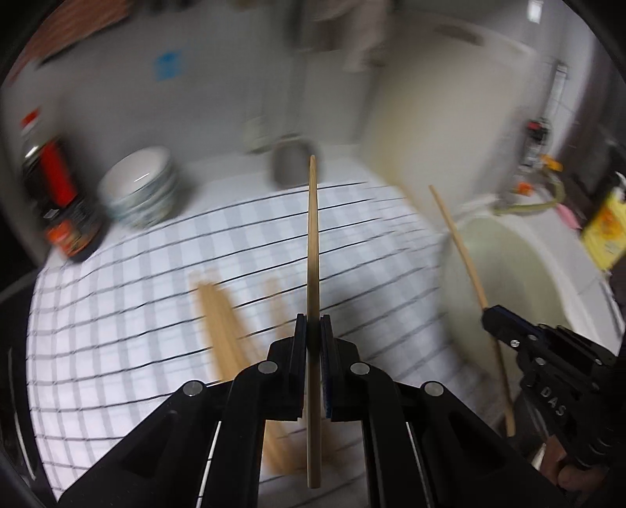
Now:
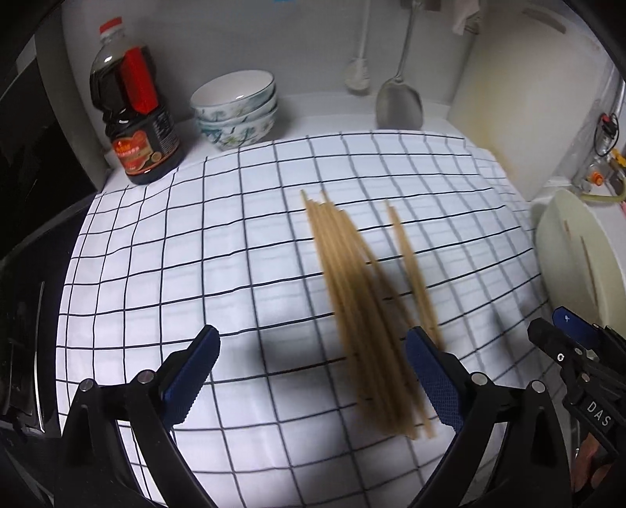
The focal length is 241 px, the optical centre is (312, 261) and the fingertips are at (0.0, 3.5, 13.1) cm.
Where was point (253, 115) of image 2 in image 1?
[151, 201]
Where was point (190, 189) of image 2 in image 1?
[107, 275]
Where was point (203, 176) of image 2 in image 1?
[116, 261]
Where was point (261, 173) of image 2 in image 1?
[162, 256]
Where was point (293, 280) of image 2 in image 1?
[187, 355]
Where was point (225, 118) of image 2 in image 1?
[127, 208]
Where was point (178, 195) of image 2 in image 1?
[98, 281]
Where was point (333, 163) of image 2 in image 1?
[223, 239]
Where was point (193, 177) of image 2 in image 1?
[108, 262]
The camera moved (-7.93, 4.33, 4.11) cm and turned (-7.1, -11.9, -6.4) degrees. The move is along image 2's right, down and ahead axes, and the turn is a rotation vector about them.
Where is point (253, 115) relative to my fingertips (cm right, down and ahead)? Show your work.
Same point in image 1: (151, 201)
Lens distortion: too large to triangulate
Depth ≈ 25.1 cm
Right of the camera ≈ -7.3 cm
Down from the camera ≈ -18.0 cm
Offset = (right, down, depth) - fingertips = (-7.3, -18.0, 25.1) - (0.0, 3.5, 13.1) = (-7.3, -21.5, 12.0) cm
Is that point where the fingertips would close? no
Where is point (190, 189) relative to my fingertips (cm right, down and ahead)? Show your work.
Same point in image 1: (107, 275)
Lens distortion: too large to triangulate
Depth ≈ 25.9 cm
Right of the camera ≈ -15.1 cm
Down from the camera ≈ -8.8 cm
Offset = (right, down, depth) - fingertips = (-15.1, -8.8, 25.9) - (0.0, 3.5, 13.1) = (-15.1, -12.3, 12.8) cm
Is that point where the fingertips would close? no
